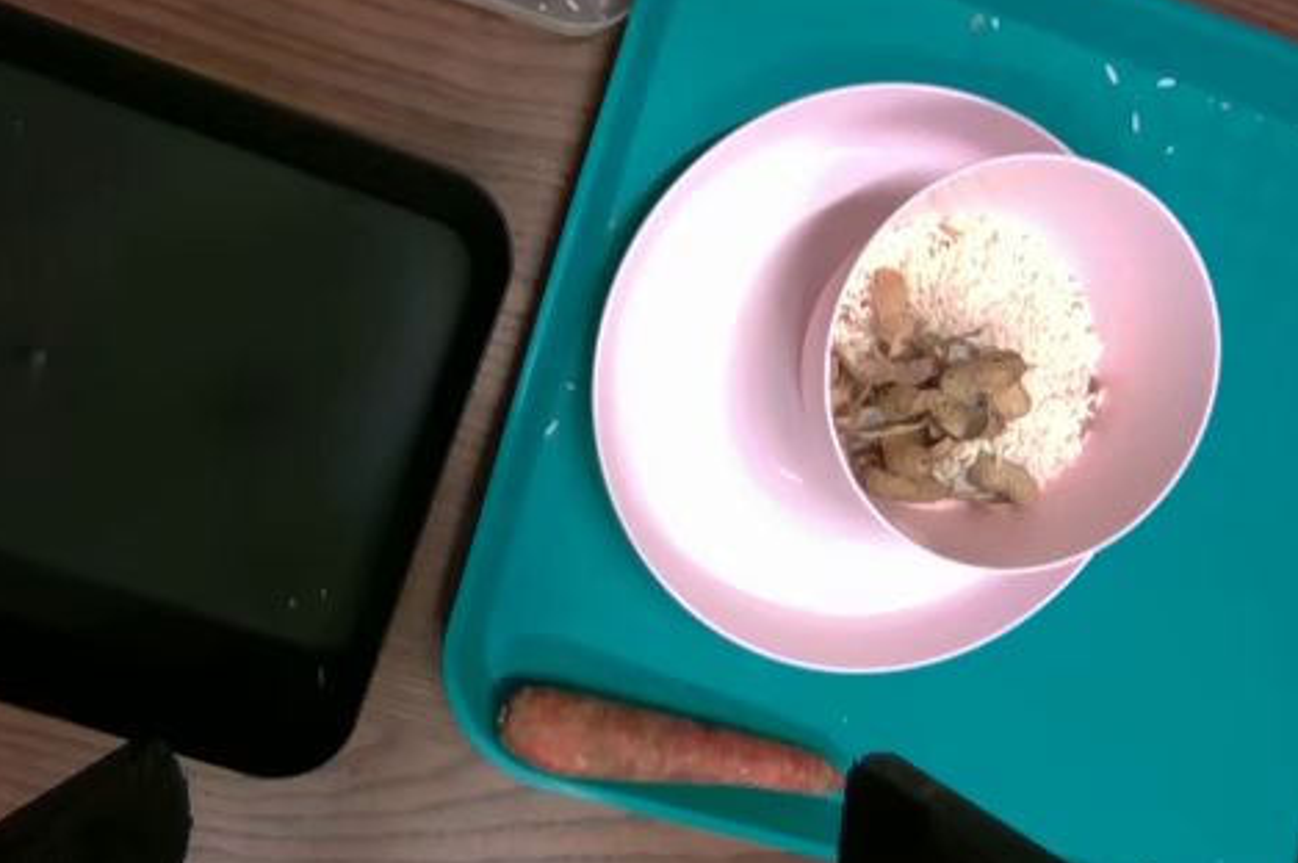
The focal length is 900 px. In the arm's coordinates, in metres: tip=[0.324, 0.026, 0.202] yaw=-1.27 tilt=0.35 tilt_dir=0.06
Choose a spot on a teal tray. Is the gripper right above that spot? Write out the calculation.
Teal tray: at (1133, 726)
Where the gripper would land: (462, 498)
Offset right in the picture ≈ 0.248 m
Offset up in the picture ≈ -0.085 m
Picture right, in the arm's axes = (cos(yaw), sin(yaw)) = (cos(-1.27), sin(-1.27)) = (0.296, -0.955)
Picture up, in the arm's axes = (-sin(yaw), cos(yaw)) = (0.955, 0.296)
Move = offset right · picture right + offset up · picture up = 0.248 · (0.296, -0.955) + (-0.085) · (0.955, 0.296) = (-0.008, -0.262) m
Target = tip + move = (0.324, 0.026) + (-0.008, -0.262) = (0.316, -0.236) m
Distance to move = √((-0.008)² + (-0.262)²) = 0.262 m
Lined up (within 0.02 m)? 0.262 ≥ 0.02, so no
